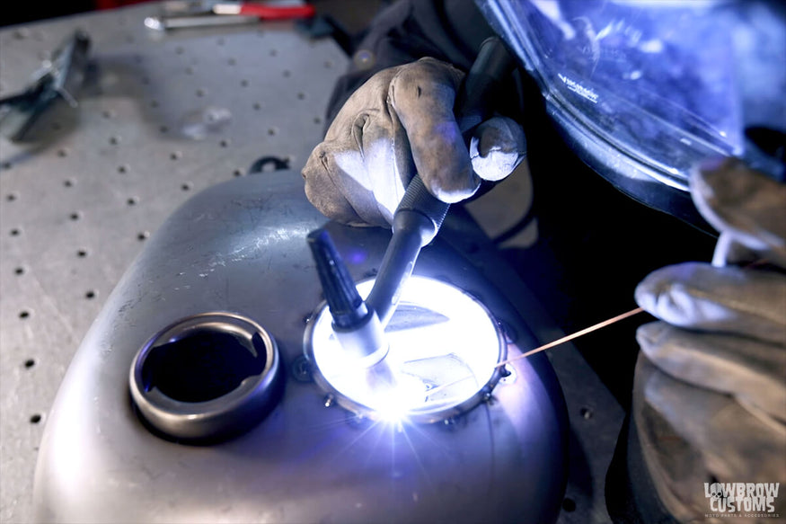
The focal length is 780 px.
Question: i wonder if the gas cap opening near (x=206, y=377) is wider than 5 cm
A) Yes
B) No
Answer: A

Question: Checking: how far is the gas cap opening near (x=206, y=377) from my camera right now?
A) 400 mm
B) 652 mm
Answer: A

